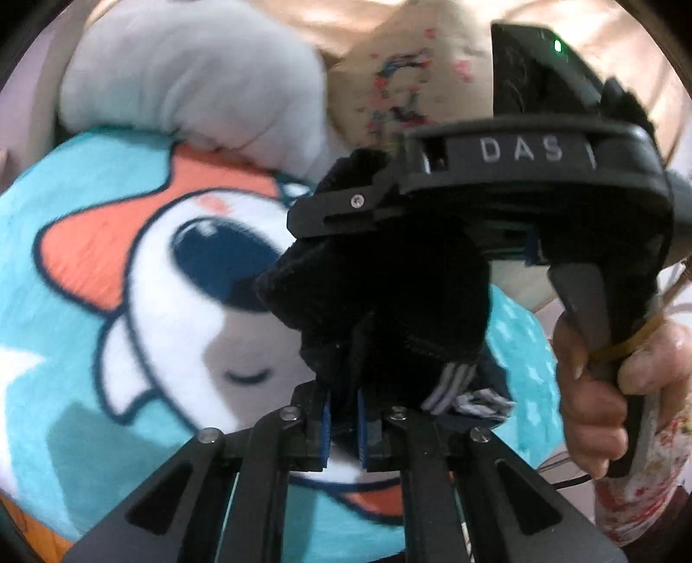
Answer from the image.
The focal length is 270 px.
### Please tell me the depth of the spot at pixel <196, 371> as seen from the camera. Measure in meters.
0.128 m

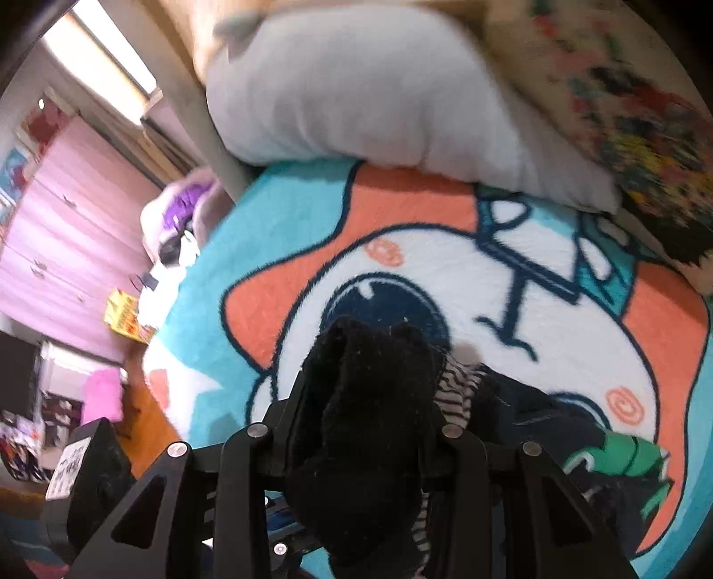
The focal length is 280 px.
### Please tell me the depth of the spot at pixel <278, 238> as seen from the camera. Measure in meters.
0.265 m

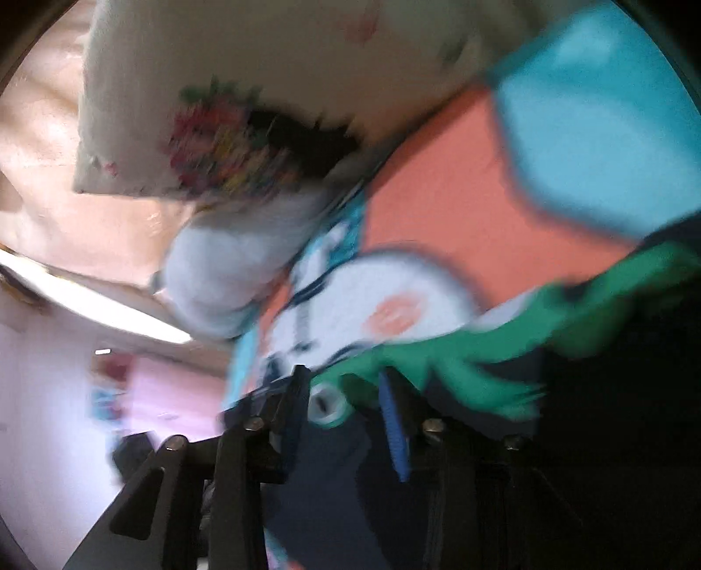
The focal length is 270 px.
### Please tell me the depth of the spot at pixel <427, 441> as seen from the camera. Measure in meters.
0.073 m

